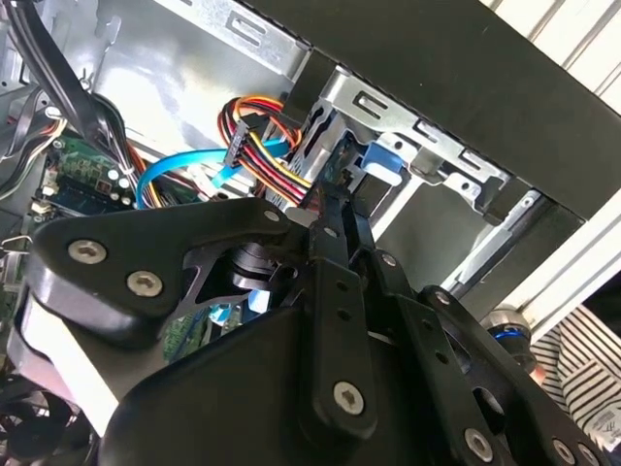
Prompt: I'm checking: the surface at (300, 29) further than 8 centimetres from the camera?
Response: Yes.

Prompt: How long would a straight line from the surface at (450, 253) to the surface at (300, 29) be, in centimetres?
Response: Approximately 13.5 centimetres.

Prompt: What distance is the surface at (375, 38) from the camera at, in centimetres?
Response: Approximately 11.6 centimetres.

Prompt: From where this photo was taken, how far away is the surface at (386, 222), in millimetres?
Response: Approximately 174 millimetres.

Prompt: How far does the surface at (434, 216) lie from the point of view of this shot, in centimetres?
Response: Approximately 24.0 centimetres.

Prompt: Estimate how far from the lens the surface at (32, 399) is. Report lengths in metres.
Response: Approximately 0.333 metres.

